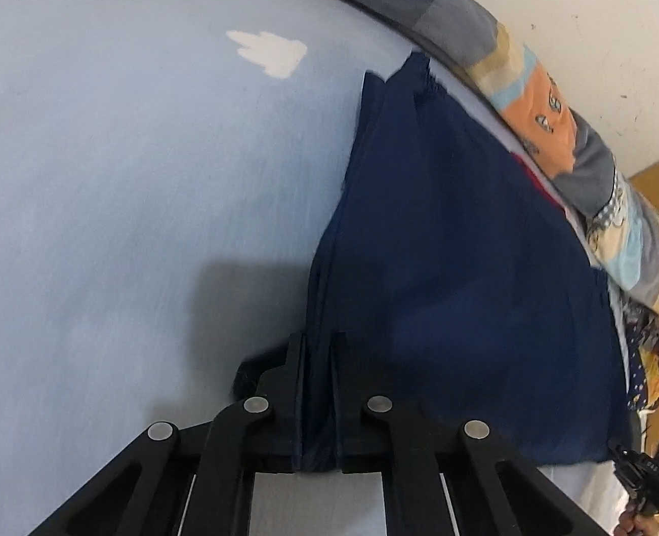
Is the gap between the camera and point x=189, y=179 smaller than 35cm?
yes
